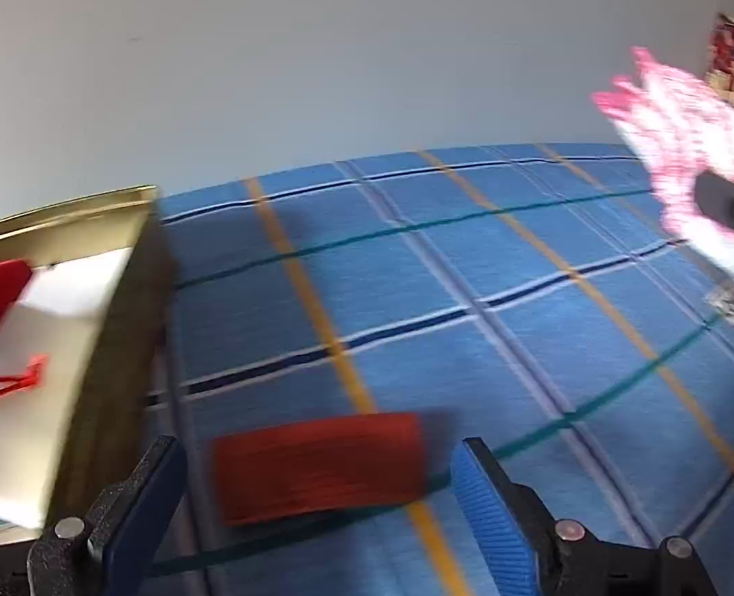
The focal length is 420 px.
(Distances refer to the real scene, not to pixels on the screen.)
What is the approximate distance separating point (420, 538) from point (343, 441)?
0.04m

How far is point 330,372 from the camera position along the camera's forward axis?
174 mm

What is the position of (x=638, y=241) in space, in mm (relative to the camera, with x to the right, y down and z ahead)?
(216, -48, 282)

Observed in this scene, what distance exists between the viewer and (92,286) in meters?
0.20

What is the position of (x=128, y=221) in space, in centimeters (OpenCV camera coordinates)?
(-14.2, -4.9, 22.2)

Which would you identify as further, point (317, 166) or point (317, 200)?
point (317, 166)

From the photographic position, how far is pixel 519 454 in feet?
0.48

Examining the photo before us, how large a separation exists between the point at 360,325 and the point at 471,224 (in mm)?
122

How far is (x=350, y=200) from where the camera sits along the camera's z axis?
0.29 metres

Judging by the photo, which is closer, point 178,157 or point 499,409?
point 499,409

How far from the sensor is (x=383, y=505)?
0.13 meters

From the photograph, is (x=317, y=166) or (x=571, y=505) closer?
(x=571, y=505)

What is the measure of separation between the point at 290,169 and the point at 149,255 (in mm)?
181

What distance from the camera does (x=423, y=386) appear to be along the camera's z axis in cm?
17.1

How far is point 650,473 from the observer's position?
13.8 centimetres

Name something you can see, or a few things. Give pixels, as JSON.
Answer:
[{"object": "white card", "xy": [39, 386]}]

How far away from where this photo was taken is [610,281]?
0.24 metres

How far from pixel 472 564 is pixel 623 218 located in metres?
0.31
